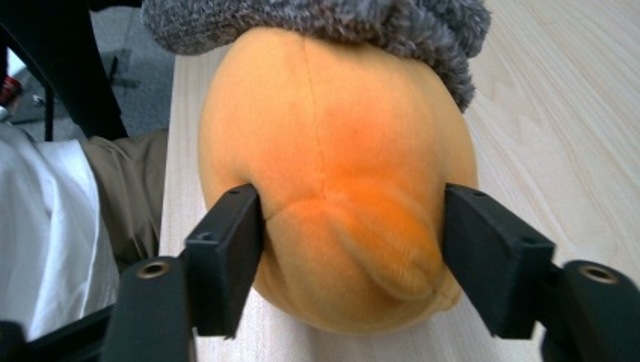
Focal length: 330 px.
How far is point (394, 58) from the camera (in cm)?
11.3
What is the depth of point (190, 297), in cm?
6.3
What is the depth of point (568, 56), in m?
0.27
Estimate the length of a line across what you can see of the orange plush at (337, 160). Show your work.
Actual size ≈ 8.0 cm
Edge pixels: (312, 325), (355, 43)
Size in pixels = √((355 − 312)² + (325 − 43)²) = 285 px
